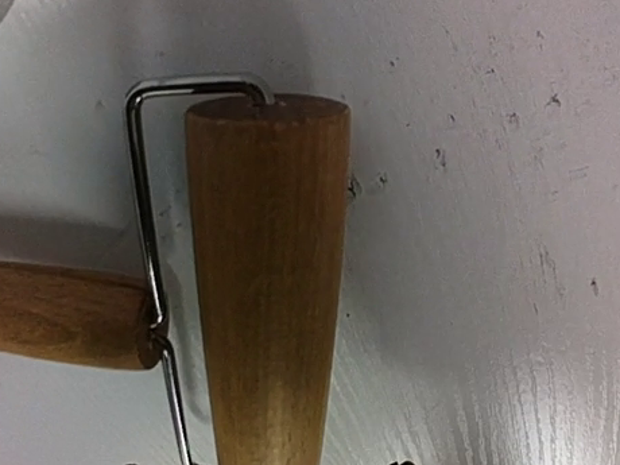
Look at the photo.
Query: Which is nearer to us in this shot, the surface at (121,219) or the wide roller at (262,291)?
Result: The wide roller at (262,291) is the nearer one.
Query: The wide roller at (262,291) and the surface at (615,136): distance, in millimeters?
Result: That's roughly 82 millimeters.
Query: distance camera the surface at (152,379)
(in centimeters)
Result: 13.3 centimeters, roughly.
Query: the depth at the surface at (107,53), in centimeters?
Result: 9.1 centimeters from the camera.
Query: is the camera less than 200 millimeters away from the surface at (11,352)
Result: yes
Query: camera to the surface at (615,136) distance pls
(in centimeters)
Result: Roughly 8.6 centimeters from the viewpoint.
